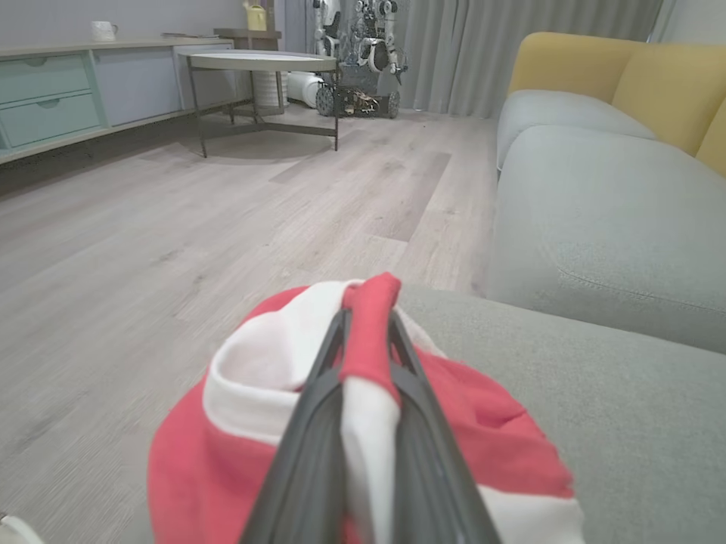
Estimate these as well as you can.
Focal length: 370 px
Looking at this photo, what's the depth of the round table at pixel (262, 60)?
It's 175 centimeters away.
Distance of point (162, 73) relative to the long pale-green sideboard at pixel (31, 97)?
Roughly 71 centimeters in a straight line.
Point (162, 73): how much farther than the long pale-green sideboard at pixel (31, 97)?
56 centimeters behind.
